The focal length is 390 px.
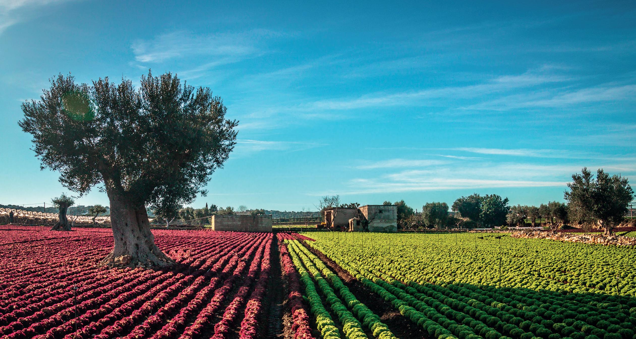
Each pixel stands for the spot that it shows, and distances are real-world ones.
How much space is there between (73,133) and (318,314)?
57.1 feet

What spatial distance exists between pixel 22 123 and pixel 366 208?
62256 mm

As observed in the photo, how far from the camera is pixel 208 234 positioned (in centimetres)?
5272

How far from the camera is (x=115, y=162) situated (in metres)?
23.0

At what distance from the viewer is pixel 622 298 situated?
575 inches

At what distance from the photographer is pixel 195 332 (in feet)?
37.6

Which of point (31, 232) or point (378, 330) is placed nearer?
point (378, 330)

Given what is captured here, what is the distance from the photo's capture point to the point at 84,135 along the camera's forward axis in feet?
72.6

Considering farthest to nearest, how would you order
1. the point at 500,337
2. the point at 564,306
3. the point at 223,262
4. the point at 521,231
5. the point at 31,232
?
the point at 521,231
the point at 31,232
the point at 223,262
the point at 564,306
the point at 500,337

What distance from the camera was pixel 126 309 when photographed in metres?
13.7

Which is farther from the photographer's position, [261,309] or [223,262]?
[223,262]

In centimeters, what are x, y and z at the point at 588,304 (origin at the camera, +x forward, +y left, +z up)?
(1355, -940, -469)

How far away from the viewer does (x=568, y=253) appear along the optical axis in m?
30.8

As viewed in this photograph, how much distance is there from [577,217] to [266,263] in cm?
4061

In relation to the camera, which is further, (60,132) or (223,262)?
(223,262)

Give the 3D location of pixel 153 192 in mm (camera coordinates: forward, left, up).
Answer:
(23125, 9745, -1337)

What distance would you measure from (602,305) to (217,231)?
2276 inches

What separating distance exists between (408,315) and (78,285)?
542 inches

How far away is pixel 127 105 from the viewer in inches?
884

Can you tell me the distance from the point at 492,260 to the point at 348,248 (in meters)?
13.7

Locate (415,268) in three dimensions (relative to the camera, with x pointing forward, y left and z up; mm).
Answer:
(23859, -5955, -6079)

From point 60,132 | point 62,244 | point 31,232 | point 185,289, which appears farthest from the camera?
point 31,232

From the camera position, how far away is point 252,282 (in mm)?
21062
